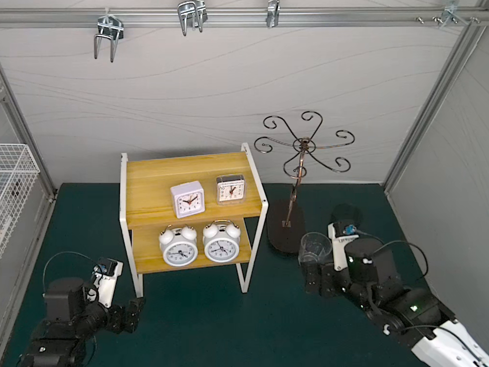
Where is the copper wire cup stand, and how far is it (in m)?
(286, 217), 1.092 m
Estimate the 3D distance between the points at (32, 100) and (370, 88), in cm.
95.3
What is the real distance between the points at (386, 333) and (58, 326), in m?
0.519
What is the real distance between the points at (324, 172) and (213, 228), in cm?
29.4
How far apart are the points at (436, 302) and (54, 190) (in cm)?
115.6
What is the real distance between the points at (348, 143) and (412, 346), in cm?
52.8
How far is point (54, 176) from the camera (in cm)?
122.1
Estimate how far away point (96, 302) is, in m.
0.699
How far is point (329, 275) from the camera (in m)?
0.675
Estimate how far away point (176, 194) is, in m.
0.677
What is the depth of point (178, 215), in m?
0.708
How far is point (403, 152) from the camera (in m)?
1.148
